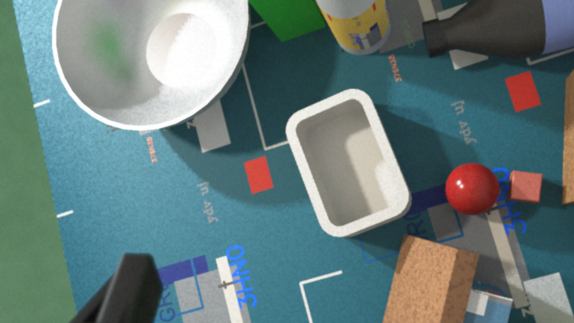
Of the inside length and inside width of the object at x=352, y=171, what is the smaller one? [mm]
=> 60
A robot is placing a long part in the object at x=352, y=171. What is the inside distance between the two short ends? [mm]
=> 94
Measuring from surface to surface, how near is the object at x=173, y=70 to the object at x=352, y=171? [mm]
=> 58
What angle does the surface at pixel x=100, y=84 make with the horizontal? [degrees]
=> 58
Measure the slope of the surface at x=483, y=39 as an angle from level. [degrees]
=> 53
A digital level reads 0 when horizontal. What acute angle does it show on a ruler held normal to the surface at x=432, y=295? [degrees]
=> 23
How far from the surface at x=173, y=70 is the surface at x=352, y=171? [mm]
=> 202
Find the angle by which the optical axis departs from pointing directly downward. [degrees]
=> 18
